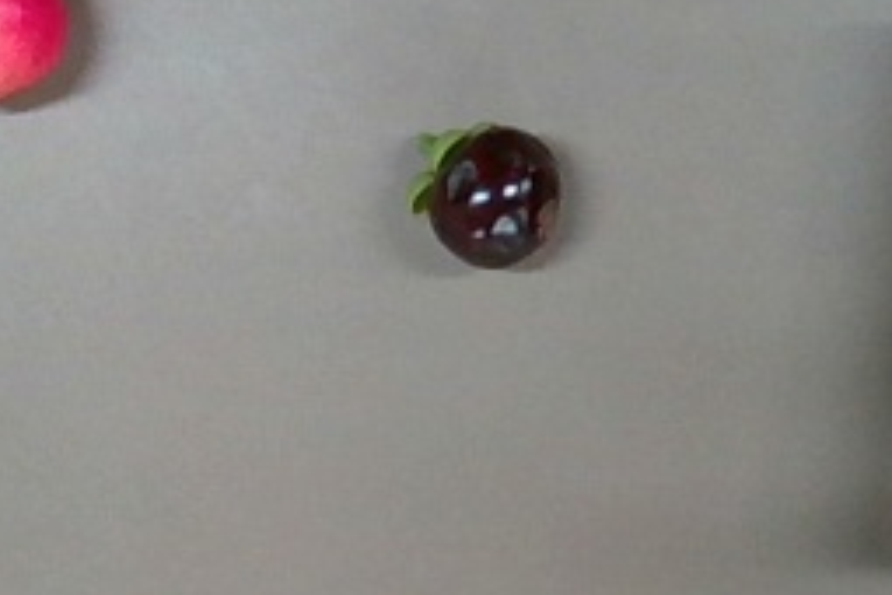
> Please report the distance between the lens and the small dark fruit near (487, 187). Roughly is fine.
Around 57 centimetres
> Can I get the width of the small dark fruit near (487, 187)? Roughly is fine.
Around 6 centimetres
